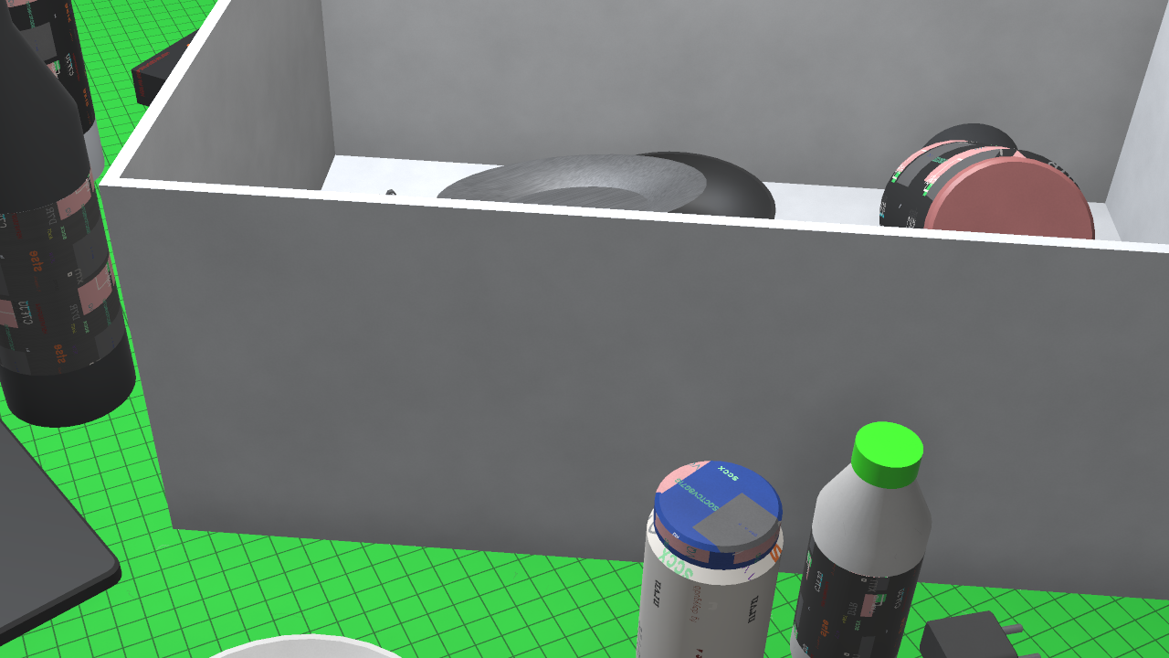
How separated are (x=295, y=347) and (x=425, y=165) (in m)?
0.41

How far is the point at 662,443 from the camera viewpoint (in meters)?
0.69

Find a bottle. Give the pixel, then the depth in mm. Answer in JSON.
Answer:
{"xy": [864, 551], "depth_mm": 620}

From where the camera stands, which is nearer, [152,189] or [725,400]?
[152,189]

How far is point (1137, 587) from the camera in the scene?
0.73 m

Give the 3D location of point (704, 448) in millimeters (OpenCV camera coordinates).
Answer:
(60, 60, 690)

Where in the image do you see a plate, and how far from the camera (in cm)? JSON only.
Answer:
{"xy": [586, 183], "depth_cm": 92.3}

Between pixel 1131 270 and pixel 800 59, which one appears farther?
pixel 800 59

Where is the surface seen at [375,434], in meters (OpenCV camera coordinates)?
(-0.106, 0.053, 0.699)

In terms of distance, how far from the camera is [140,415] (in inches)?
32.44

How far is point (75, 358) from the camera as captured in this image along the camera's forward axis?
2.587 feet

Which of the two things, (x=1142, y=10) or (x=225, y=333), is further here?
(x=1142, y=10)

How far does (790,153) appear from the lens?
103.3 centimetres

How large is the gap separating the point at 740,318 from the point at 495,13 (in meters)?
0.43

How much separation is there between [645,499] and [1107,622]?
0.25 metres

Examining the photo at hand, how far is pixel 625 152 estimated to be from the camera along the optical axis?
1.04m

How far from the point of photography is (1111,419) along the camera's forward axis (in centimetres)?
66.2

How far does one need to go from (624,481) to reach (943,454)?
16.0 centimetres

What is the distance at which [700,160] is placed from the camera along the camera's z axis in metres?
1.01
